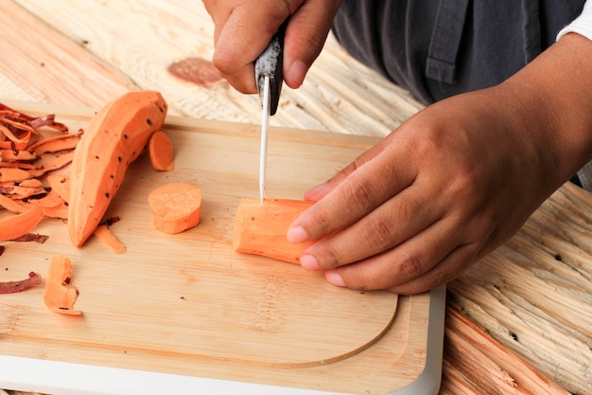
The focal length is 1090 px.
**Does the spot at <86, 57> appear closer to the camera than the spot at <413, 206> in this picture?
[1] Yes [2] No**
2

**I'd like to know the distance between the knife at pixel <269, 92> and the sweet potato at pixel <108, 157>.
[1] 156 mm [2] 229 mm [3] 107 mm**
1

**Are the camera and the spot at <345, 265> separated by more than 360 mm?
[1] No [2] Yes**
2

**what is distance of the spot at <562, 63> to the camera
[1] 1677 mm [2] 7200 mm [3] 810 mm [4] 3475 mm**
3

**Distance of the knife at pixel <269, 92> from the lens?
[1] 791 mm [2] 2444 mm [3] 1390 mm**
1

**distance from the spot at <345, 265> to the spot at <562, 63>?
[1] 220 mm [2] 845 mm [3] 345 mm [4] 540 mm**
1

